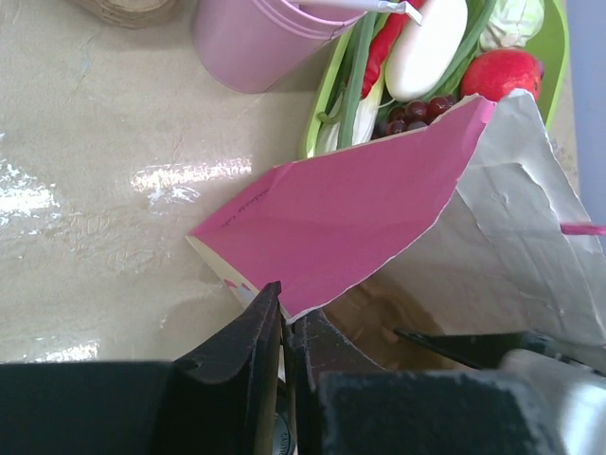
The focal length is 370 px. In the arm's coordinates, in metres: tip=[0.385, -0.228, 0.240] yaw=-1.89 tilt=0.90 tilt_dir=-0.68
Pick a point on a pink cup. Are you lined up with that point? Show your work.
Pink cup: pixel (249, 42)
Going straight down, the gripper lands at: (202, 250)
Offset right in the image ≈ 0.018 m
Offset up in the image ≈ 0.158 m
Image right, in the arm's axes = (cos(yaw), sin(yaw)) = (cos(-1.89), sin(-1.89)) = (-0.314, -0.949)
Image up, in the arm's axes = (-sin(yaw), cos(yaw)) = (0.949, -0.314)
Move = offset right × image right + offset up × image up = 0.018 × (-0.314, -0.949) + 0.158 × (0.949, -0.314) = (0.144, -0.067) m
Target = tip + move = (0.385, -0.228) + (0.144, -0.067) = (0.529, -0.295) m
Distance to move = √(0.144² + (-0.067)²) = 0.159 m
Lined up (within 0.02 m)? 0.159 ≥ 0.02, so no
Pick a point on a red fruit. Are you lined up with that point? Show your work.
Red fruit: pixel (499, 71)
Going straight down, the gripper lands at: (202, 250)
Offset right in the image ≈ 0.272 m
Offset up in the image ≈ 0.180 m
Image right, in the arm's axes = (cos(yaw), sin(yaw)) = (cos(-1.89), sin(-1.89)) = (-0.314, -0.949)
Image up, in the arm's axes = (-sin(yaw), cos(yaw)) = (0.949, -0.314)
Move = offset right × image right + offset up × image up = 0.272 × (-0.314, -0.949) + 0.180 × (0.949, -0.314) = (0.085, -0.315) m
Target = tip + move = (0.385, -0.228) + (0.085, -0.315) = (0.470, -0.543) m
Distance to move = √(0.085² + (-0.315)²) = 0.326 m
Lined up (within 0.02 m)? 0.326 ≥ 0.02, so no
